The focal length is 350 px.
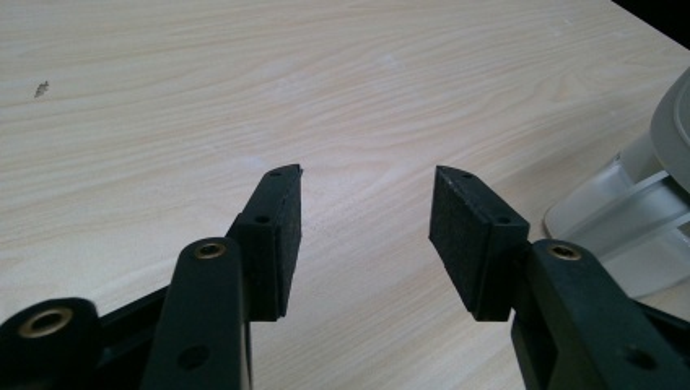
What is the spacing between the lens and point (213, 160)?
8.82 inches

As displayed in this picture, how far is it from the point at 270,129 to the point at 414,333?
6.35 inches

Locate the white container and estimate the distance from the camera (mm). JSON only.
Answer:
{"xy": [625, 220], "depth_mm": 158}

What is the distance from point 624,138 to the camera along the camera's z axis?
324 mm

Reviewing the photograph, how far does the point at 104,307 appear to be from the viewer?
165 millimetres

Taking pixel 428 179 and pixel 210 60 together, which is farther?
pixel 210 60

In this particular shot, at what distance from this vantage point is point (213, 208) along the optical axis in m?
0.205

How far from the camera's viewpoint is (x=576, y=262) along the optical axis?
0.231ft

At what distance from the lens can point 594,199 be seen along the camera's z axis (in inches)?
7.81

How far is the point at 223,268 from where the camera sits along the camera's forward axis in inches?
2.71

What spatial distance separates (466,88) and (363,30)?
0.115m

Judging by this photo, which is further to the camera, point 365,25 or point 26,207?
point 365,25

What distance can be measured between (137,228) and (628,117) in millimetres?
433

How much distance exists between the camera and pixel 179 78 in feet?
0.849

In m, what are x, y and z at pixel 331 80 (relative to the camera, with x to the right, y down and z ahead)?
(-0.012, -0.095, 0.291)

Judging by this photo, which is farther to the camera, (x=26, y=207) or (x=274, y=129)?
(x=274, y=129)

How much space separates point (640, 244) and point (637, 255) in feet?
0.092

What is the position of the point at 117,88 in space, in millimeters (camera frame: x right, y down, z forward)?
(-157, -74, 243)
